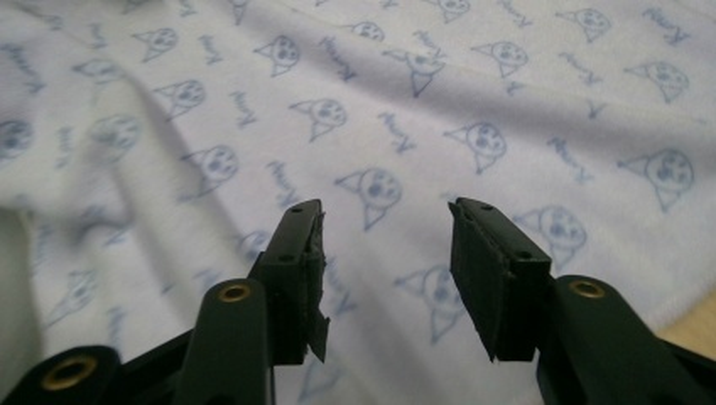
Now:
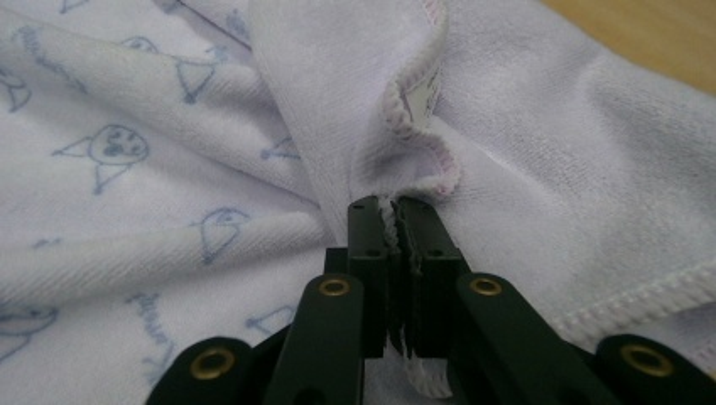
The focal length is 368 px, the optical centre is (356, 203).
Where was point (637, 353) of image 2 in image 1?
on the gripper
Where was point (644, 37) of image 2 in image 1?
out of view
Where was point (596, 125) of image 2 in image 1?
out of view
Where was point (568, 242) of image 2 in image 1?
out of view
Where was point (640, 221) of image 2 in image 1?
out of view
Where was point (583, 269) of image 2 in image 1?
out of view
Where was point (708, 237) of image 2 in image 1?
out of view
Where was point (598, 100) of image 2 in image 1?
out of view
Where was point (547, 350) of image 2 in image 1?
on the gripper
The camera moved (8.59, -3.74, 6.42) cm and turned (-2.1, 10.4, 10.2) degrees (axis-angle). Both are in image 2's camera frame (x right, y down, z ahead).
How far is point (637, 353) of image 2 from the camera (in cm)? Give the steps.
In image 1: it moves with the camera, so can't triangulate
Depth by eye ≈ 6.0 cm
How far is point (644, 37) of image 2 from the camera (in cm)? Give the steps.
In image 1: out of view, so can't triangulate
Depth by eye ≈ 16.7 cm
